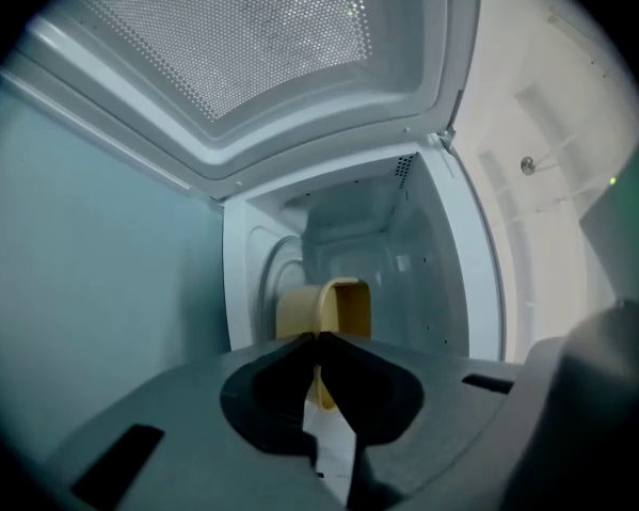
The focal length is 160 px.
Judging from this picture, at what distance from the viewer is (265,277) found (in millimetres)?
162

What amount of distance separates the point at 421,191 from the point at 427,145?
0.140ft

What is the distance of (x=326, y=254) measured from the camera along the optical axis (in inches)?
15.59

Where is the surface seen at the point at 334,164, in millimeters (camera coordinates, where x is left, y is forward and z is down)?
(-14, 132, -80)

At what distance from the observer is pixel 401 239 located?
284 millimetres

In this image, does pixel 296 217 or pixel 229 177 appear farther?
pixel 296 217

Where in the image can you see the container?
[333,307]

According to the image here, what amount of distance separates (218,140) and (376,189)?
0.18 m

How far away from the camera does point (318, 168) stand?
0.13 m

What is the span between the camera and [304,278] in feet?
0.94

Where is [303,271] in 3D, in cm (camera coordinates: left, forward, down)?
(2.9, 28.7, 2.9)

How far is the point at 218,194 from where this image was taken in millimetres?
144

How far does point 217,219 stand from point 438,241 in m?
0.23

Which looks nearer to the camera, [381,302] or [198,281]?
[198,281]

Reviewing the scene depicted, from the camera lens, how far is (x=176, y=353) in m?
0.09

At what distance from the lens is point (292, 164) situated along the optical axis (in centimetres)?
12.9

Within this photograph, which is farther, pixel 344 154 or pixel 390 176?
pixel 390 176

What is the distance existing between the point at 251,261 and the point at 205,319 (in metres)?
0.07
